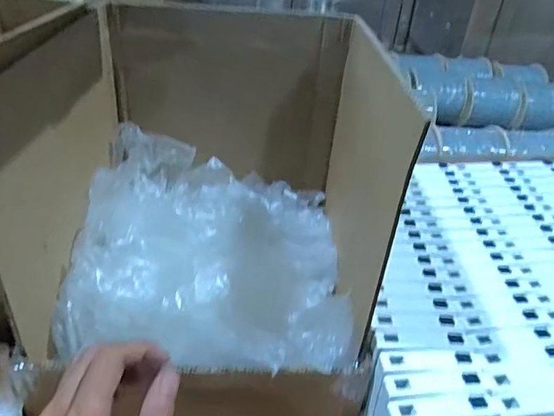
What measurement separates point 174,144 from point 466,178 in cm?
39.7

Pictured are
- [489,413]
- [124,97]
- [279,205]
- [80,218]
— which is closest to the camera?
[489,413]

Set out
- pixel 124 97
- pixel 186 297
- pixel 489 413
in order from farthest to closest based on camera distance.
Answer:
pixel 124 97 > pixel 186 297 > pixel 489 413

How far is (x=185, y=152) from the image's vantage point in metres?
0.609

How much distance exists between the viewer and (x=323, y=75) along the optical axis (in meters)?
0.578

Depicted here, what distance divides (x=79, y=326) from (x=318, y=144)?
360mm

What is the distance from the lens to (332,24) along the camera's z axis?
541 mm

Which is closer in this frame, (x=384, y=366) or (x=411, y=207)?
(x=384, y=366)

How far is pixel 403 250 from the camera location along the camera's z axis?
20.43 inches

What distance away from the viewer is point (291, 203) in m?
0.641

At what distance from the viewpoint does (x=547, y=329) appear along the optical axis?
441mm

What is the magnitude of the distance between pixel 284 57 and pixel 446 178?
276 millimetres

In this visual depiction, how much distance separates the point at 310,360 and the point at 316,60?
0.346 meters

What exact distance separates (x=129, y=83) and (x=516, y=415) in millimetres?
506

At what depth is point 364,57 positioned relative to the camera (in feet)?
1.727

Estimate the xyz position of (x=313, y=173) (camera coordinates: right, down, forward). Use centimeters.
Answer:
(4.9, -4.7, 64.9)

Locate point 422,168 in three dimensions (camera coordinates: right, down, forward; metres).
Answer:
(0.204, -0.056, 0.670)

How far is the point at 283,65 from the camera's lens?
0.570 meters

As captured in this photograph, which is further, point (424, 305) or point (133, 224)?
point (133, 224)

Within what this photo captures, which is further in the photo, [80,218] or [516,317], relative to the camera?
[80,218]

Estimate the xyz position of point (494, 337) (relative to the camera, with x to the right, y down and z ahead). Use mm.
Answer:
(196, 117, 429)

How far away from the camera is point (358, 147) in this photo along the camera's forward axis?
0.565 meters

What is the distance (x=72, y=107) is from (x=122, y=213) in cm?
12.0
